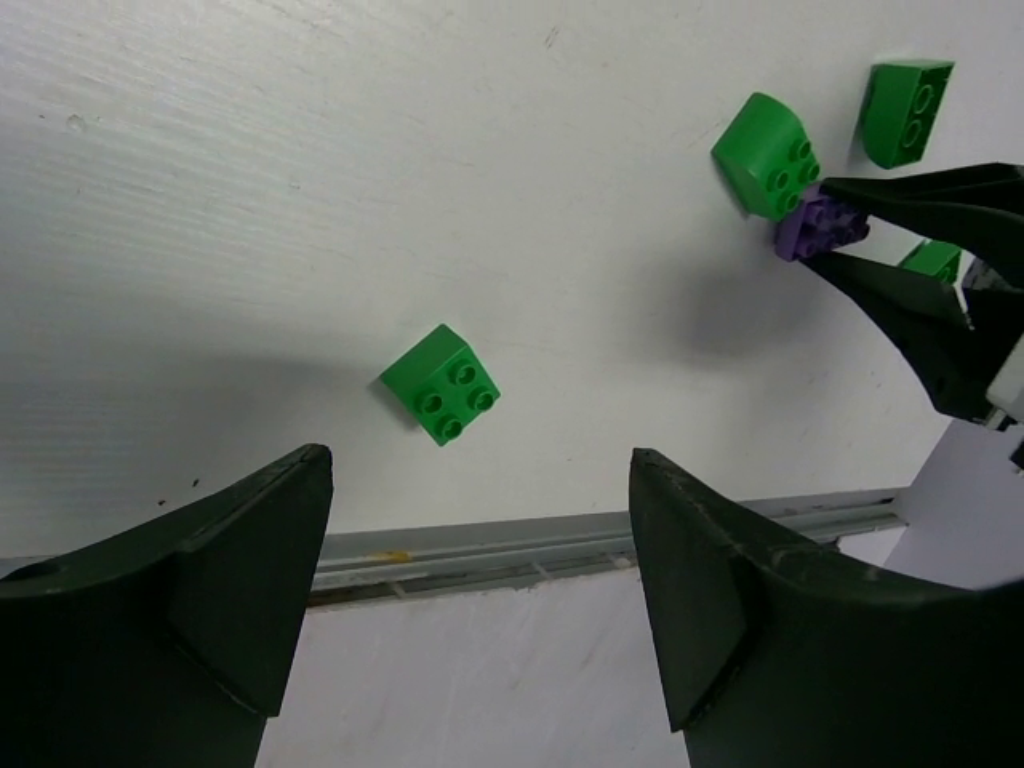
Q1. How far is the green lego @ (439, 380) away from the green brick @ (904, 88)?
1. 55 cm
2. 27 cm
A1. 2. 27 cm

Q2. For the green lego @ (439, 380), is its width over 6.7 cm?
1. No
2. Yes
A2. 1. No

Q3. What's the depth to the purple lego @ (823, 224)?
1. 8 cm
2. 62 cm
3. 15 cm
4. 31 cm
A3. 4. 31 cm

